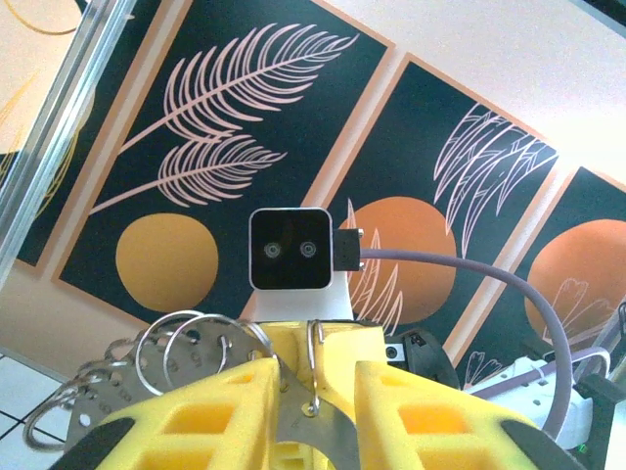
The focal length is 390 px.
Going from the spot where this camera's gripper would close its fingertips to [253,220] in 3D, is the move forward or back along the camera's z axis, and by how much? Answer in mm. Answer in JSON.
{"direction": "forward", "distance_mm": 105}

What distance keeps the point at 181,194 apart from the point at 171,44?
0.241 m

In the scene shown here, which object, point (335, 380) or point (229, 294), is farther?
point (229, 294)

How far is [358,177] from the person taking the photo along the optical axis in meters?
0.658

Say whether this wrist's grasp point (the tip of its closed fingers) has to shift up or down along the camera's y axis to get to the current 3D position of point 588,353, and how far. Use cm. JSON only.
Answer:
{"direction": "down", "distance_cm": 11.5}

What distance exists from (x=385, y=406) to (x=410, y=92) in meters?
0.651

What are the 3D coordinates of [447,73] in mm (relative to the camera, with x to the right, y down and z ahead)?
(226, -271, 638)

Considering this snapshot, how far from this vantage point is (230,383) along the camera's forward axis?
0.077 m

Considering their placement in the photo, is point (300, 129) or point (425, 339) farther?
point (300, 129)

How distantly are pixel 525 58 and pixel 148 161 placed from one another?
65.4 cm

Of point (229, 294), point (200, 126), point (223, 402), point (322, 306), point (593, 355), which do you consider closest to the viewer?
point (223, 402)

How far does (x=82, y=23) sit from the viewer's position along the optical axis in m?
0.578

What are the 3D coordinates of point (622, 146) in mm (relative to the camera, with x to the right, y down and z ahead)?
(542, -158, 666)

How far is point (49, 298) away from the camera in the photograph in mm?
671

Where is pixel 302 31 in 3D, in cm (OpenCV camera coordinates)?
(-1.4, -33.2, 62.2)

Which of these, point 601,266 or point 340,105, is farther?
point 601,266

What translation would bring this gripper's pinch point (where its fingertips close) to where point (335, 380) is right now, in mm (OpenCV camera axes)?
(5, 5, 11)

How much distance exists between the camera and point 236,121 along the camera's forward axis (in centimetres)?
64.0

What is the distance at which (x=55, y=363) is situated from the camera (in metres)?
0.685

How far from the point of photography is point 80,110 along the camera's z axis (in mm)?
622

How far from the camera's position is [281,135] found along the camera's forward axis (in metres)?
0.645

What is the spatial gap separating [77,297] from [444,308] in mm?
650

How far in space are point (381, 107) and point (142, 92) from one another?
39.5 cm

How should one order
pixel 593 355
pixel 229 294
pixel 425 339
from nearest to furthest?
pixel 425 339 → pixel 593 355 → pixel 229 294

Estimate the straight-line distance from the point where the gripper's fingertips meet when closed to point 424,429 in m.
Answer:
0.029

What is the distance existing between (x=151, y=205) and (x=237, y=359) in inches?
23.67

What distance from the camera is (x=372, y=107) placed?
0.642 meters
